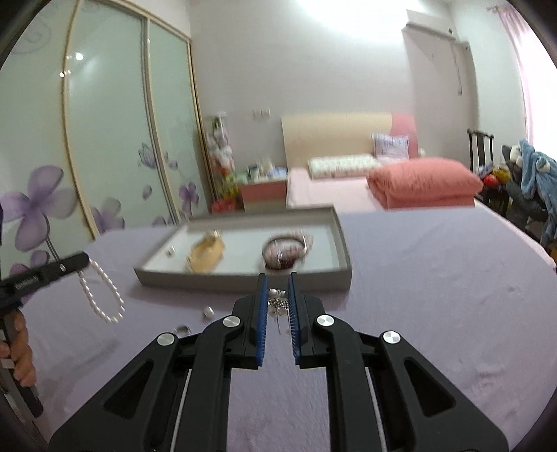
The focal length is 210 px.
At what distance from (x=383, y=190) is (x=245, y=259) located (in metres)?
1.15

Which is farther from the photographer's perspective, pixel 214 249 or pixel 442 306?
pixel 214 249

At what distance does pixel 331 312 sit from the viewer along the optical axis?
222 millimetres

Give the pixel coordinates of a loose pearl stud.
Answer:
(208, 311)

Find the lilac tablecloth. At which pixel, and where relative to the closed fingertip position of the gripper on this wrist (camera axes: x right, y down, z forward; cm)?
(435, 278), offset (21.2, 3.5, 9.8)

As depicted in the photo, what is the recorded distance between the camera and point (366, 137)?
1.93m

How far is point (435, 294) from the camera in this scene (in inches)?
8.05

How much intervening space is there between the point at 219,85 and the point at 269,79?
53.4 cm

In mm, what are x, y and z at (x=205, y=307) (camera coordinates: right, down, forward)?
(-94, 105, 251)

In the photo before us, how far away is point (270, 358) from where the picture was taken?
7.05 inches

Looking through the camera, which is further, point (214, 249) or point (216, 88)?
point (216, 88)

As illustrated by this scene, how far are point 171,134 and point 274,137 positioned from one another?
103.3 cm

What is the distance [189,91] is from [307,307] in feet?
7.85

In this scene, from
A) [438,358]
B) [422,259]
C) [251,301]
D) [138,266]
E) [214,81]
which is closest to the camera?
[251,301]

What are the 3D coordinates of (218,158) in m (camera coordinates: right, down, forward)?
(-0.594, -0.679, 2.021)

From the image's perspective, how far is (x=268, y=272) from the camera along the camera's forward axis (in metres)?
0.30

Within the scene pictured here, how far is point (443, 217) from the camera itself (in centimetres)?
37.0

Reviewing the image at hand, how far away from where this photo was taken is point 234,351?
0.205 ft

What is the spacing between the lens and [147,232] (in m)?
0.51
